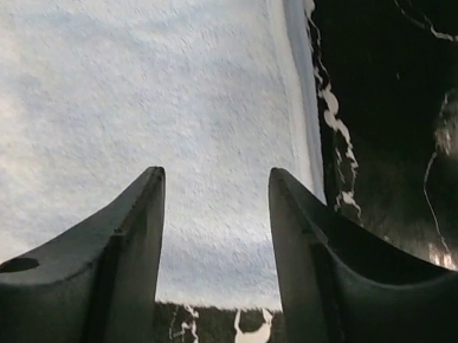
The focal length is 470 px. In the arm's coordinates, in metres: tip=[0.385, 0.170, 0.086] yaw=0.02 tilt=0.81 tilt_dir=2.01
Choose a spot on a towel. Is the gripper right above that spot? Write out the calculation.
Towel: at (12, 85)
Where the gripper would land: (272, 144)
Gap right in the image ≈ -0.156 m
Gap up in the image ≈ 0.022 m
Image right, in the arm's axes = (cos(yaw), sin(yaw)) = (cos(0.02), sin(0.02)) = (1.000, 0.020)
Image up, in the arm's axes = (-sin(yaw), cos(yaw)) = (-0.020, 1.000)
Move = gap right · image right + gap up · image up = -0.156 · (1.000, 0.020) + 0.022 · (-0.020, 1.000) = (-0.156, 0.019) m
Goal = tip + move = (0.385, 0.170) + (-0.156, 0.019) = (0.229, 0.189) m
Length of the move = √((-0.156)² + 0.019²) = 0.157 m
Lined up (within 0.02 m)? 0.157 ≥ 0.02, so no
